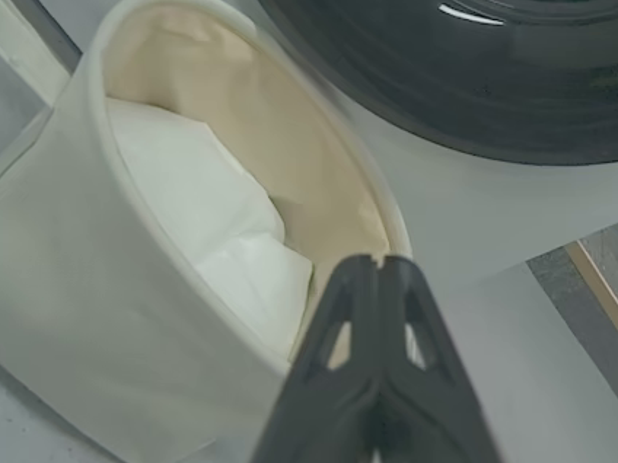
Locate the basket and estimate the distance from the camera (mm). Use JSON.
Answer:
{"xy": [80, 302], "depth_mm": 463}

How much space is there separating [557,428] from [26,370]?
981mm

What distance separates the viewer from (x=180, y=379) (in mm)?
477

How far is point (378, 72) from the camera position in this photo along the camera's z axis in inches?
21.39

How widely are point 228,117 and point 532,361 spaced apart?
84.5 centimetres

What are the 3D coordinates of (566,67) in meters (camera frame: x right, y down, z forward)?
(0.187, -0.119, 0.502)

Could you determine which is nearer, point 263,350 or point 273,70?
point 263,350

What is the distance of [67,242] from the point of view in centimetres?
44.7

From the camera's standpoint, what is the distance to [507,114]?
0.53 m

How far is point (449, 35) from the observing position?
1.718 ft

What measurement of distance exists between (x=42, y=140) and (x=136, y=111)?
0.16 metres

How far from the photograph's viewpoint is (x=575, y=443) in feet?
4.20

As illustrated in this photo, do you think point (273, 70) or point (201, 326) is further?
point (273, 70)

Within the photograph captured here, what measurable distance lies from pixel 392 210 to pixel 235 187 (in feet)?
0.46

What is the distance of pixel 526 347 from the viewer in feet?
4.14

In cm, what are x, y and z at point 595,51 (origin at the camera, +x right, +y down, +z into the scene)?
(20.7, -13.0, 49.6)

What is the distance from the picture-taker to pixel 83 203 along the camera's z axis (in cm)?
42.8
